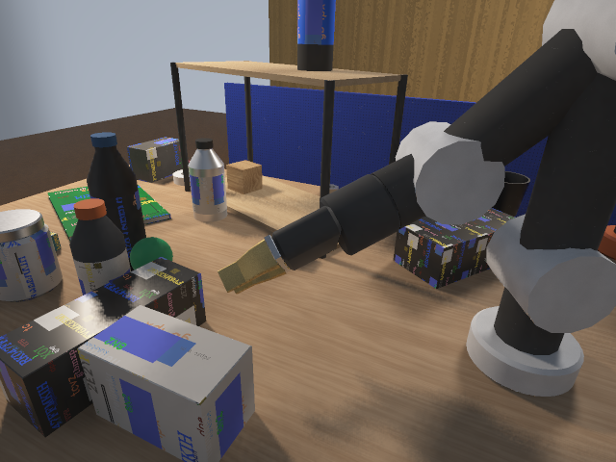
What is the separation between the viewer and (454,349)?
17.66 inches

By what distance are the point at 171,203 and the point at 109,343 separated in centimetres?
51.9

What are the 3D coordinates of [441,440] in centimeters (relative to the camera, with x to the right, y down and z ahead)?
(11.6, 18.2, 34.6)

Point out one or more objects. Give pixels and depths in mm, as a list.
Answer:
- block (244, 176): 835 mm
- bottle (97, 246): 430 mm
- box (56, 337): 351 mm

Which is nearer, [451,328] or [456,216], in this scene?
[456,216]

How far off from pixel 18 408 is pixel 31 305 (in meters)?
0.19

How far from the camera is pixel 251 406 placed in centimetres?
35.9

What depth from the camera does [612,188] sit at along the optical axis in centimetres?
31.9

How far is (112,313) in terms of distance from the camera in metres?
0.38

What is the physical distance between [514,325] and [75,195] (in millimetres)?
816

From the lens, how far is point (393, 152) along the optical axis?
0.68 m

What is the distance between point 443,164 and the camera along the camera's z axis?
14.04 inches

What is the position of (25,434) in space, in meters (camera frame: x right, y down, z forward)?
(-0.242, 0.175, 0.342)

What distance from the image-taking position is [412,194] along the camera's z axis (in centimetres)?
37.1

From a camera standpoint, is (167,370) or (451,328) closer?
(167,370)

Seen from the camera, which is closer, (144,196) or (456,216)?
(456,216)

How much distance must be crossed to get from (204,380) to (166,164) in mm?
757

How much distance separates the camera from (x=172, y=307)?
0.43 meters
